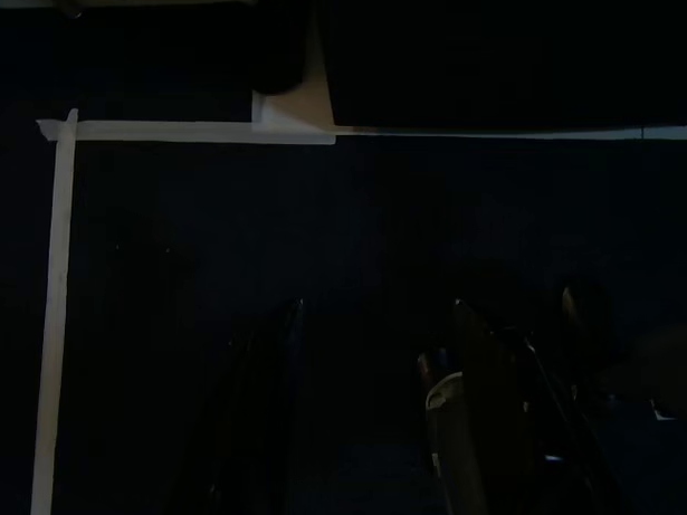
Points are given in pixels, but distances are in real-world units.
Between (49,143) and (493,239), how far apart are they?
65.2cm

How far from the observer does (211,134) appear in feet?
2.14

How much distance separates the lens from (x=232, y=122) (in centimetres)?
65.3

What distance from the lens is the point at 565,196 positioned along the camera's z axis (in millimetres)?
636

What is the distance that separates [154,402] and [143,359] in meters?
0.06

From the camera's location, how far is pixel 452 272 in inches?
24.87

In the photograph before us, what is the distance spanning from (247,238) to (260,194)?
0.07m

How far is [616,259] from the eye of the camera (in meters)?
0.63

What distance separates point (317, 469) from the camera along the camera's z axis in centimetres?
61.1

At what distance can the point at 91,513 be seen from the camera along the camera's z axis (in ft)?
2.04

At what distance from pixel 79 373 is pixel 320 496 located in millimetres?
375

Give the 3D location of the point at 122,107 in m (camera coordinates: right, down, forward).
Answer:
(-0.321, -0.217, 0.658)

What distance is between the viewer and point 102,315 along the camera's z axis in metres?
0.64

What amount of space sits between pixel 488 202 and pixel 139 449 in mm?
595

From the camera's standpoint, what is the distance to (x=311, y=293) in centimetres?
63.4

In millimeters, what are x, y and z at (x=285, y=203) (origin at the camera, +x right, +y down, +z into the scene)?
(-82, -76, 644)

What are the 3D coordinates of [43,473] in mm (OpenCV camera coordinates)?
(-417, 300, 627)

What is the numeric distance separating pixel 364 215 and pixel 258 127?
0.20 metres
